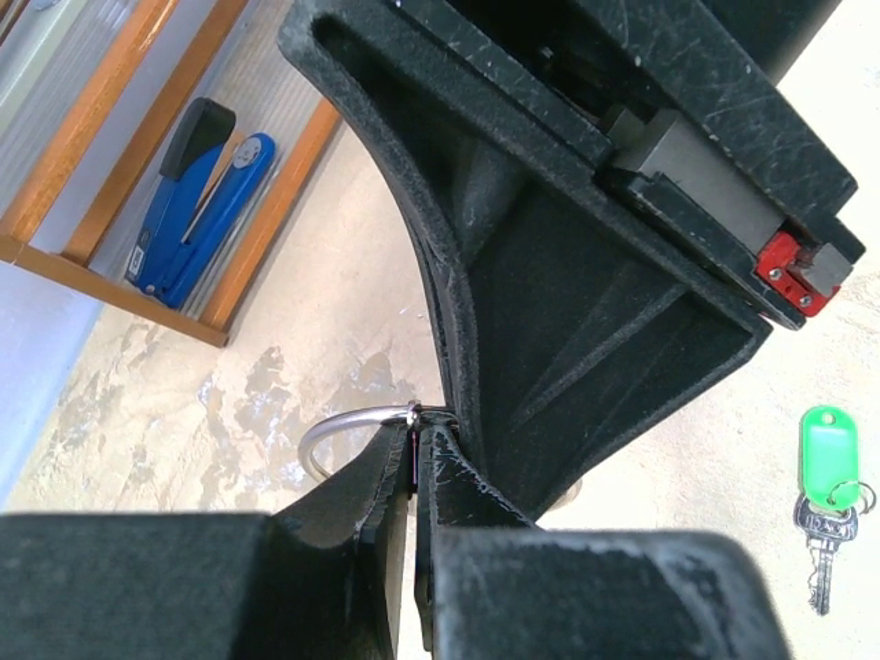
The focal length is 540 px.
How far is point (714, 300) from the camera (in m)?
0.096
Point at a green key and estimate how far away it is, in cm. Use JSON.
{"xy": [829, 433], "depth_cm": 25.7}
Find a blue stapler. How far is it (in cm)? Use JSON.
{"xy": [179, 239], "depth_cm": 39.2}
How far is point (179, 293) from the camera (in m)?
0.401
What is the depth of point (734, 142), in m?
0.075
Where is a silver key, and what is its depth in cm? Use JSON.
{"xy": [829, 530], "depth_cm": 24.7}
